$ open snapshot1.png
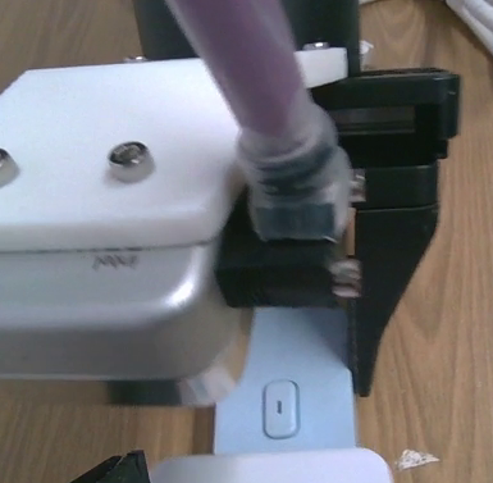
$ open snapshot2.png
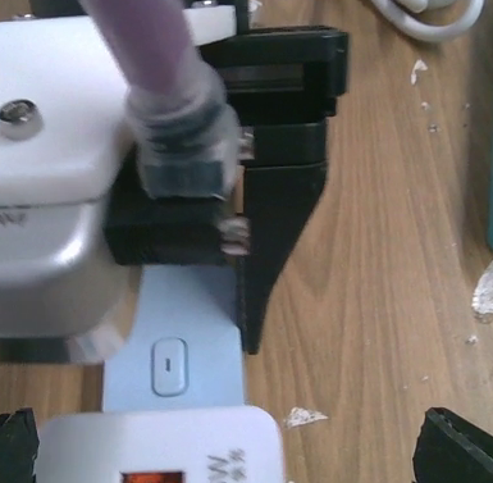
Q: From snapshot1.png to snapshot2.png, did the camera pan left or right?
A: right
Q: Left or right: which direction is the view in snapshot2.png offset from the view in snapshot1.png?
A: right
